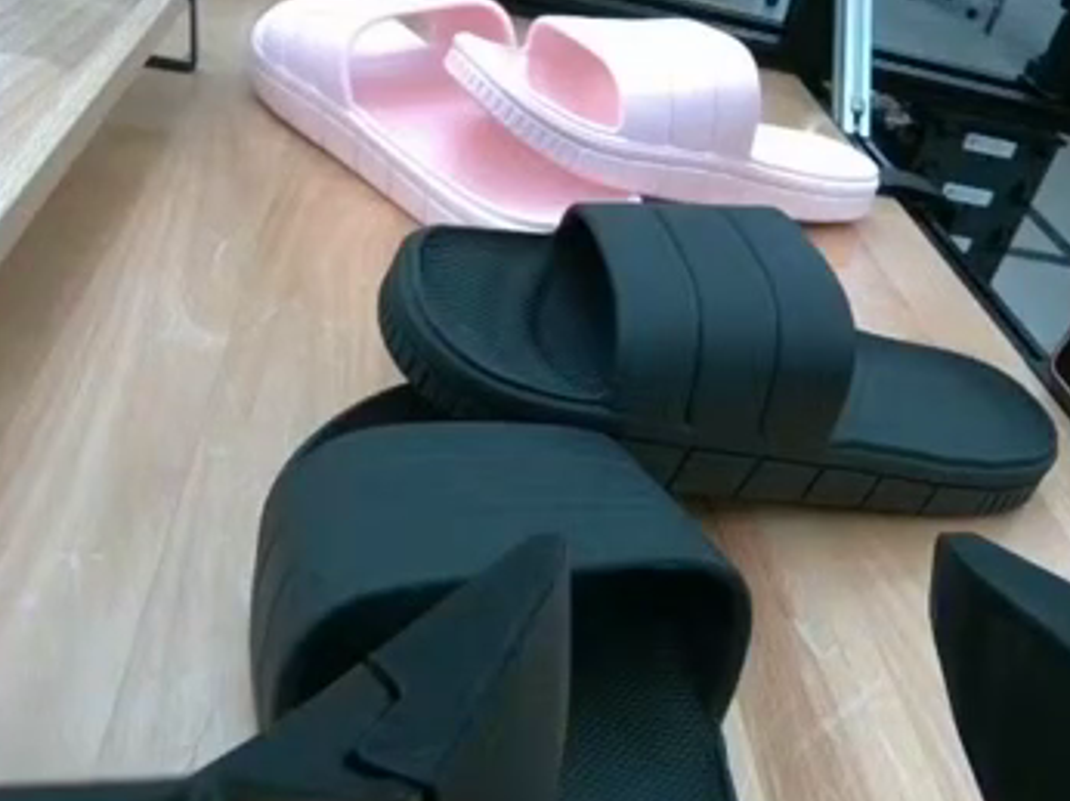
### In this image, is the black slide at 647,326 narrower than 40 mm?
No

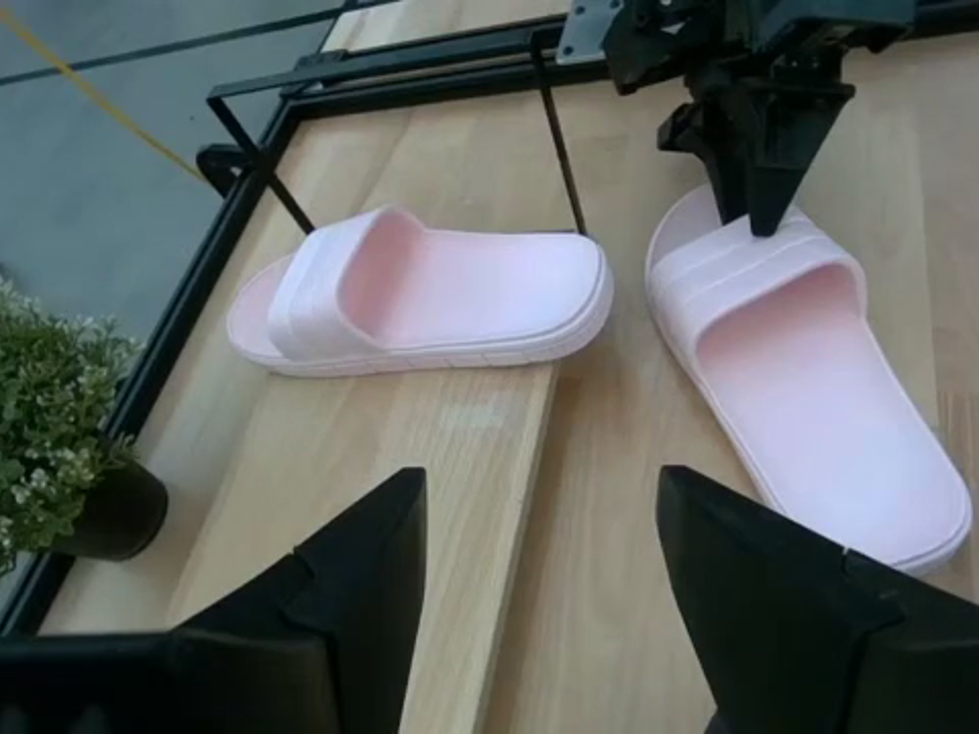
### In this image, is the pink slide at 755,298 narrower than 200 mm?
Yes

